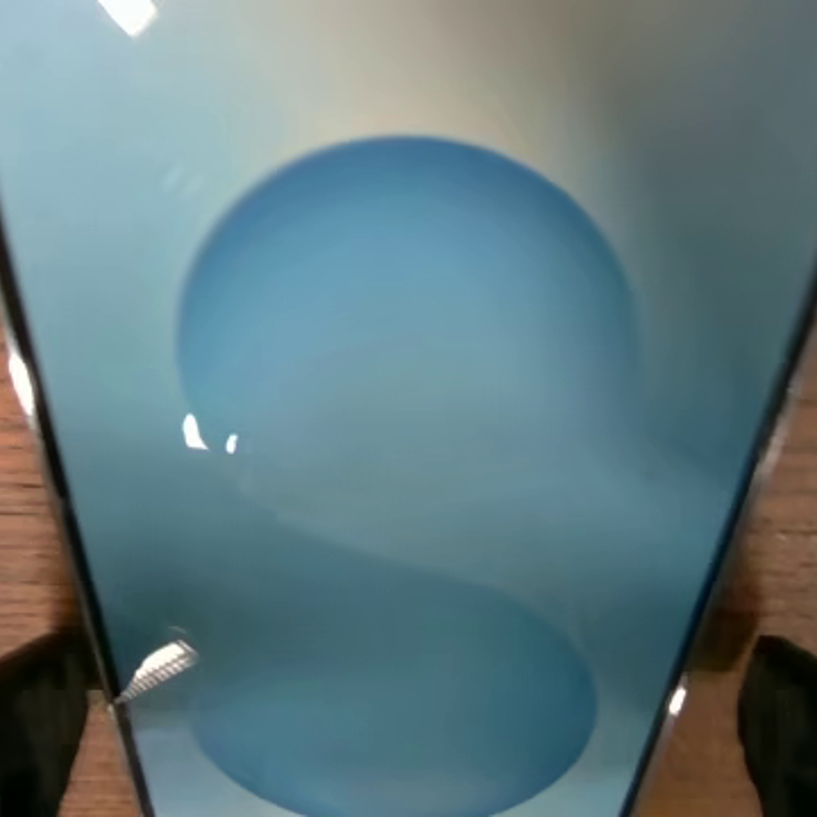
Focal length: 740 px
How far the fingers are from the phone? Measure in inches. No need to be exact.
I'd put it at 2in.
